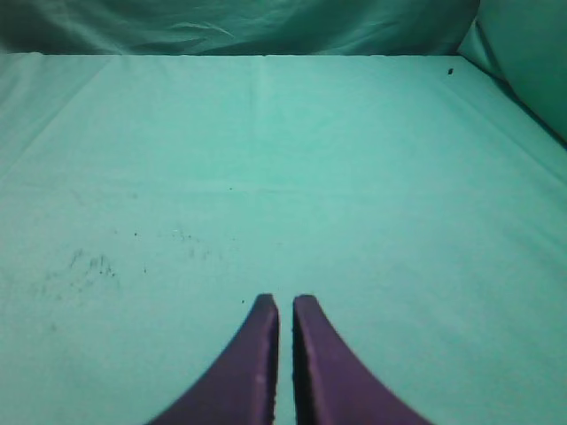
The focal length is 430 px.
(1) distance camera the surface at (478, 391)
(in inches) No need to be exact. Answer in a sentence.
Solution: In camera coordinates, the surface at (478, 391) has a depth of 9 inches.
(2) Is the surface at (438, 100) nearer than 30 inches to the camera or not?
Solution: Yes.
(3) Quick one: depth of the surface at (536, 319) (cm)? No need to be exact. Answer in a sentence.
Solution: Along the camera's viewing axis, the surface at (536, 319) is 27 centimetres out.
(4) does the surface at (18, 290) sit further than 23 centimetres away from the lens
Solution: Yes.
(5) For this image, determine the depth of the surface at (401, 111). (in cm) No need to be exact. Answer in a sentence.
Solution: Seen from the camera, the surface at (401, 111) lies at a depth of 50 centimetres.
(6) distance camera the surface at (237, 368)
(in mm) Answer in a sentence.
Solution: In this image, the depth of the surface at (237, 368) is roughly 79 millimetres.
